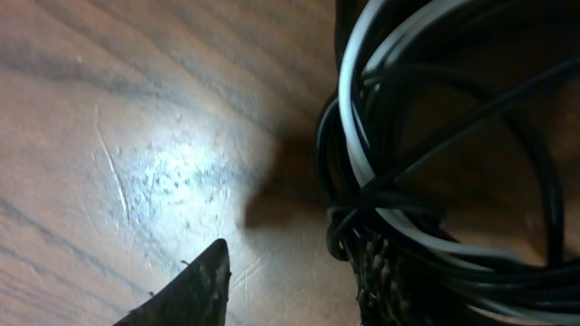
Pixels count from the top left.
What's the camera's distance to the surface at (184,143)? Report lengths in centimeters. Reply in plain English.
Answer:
The surface at (184,143) appears at a camera distance of 10.5 centimeters.
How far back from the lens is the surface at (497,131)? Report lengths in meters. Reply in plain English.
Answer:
The distance from the camera to the surface at (497,131) is 0.093 meters.
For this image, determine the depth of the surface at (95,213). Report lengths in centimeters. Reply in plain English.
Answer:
Relative to the camera, the surface at (95,213) sits at a depth of 11.2 centimeters.
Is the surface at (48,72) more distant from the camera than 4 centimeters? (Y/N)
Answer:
Y
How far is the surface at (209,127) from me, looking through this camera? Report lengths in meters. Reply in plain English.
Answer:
The depth of the surface at (209,127) is 0.104 meters.
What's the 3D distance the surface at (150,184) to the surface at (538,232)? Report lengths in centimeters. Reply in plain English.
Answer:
A string stretched from the surface at (150,184) to the surface at (538,232) would measure 13.7 centimeters.
